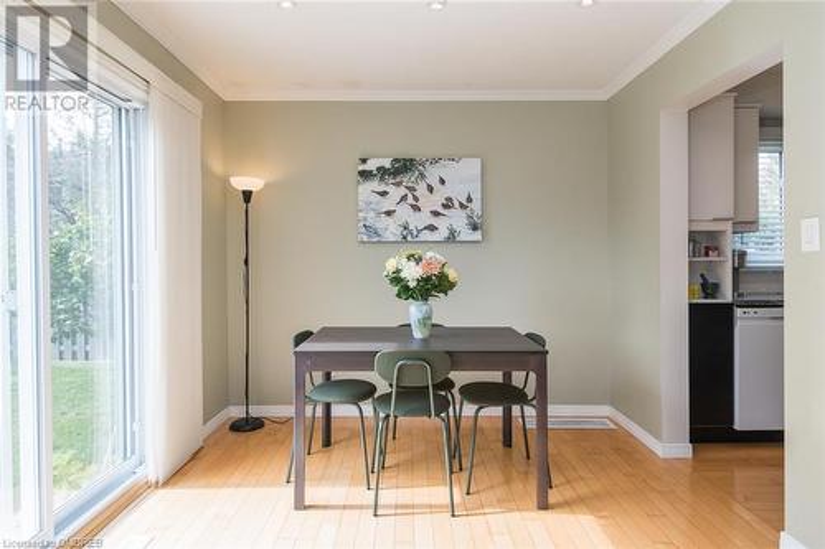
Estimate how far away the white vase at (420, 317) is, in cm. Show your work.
Edges: (420, 300), (420, 339)
Real size ≈ 22.8 cm
Size in pixels = 339 − 300 = 39 px
Focal length ≈ 500 px
Distance from the camera = focal length × real size ÷ size in pixels = 500 × 22.8 ÷ 39 = 292.3 cm
